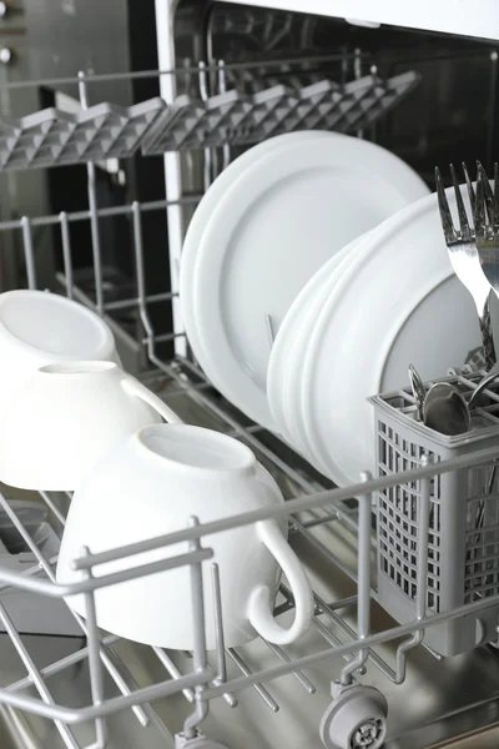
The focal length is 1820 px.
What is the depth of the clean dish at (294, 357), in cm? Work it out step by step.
Edge pixels: (365, 233), (308, 459)
True size across the line of sight ≈ 16.3 cm
Size in pixels = √((365 - 308)² + (459 - 233)²) = 233 px
Depth = focal length · true size / size in pixels = 1820 · 16.3 / 233 = 127.3 cm
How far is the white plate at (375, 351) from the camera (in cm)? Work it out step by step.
Edge pixels: (430, 196), (337, 483)
True size across the line of sight ≈ 20.2 cm
Size in pixels = √((430 - 337)² + (483 - 196)²) = 302 px
Depth = focal length · true size / size in pixels = 1820 · 20.2 / 302 = 121.7 cm
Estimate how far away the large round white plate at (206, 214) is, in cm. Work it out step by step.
Edge pixels: (320, 132), (201, 368)
True size across the line of sight ≈ 20.6 cm
Size in pixels = √((320 - 201)² + (368 - 132)²) = 264 px
Depth = focal length · true size / size in pixels = 1820 · 20.6 / 264 = 142.0 cm
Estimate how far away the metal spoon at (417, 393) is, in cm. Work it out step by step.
Edge pixels: (411, 364), (423, 420)
True size across the line of sight ≈ 3.4 cm
Size in pixels = √((423 - 411)² + (420 - 364)²) = 57 px
Depth = focal length · true size / size in pixels = 1820 · 3.4 / 57 = 108.6 cm
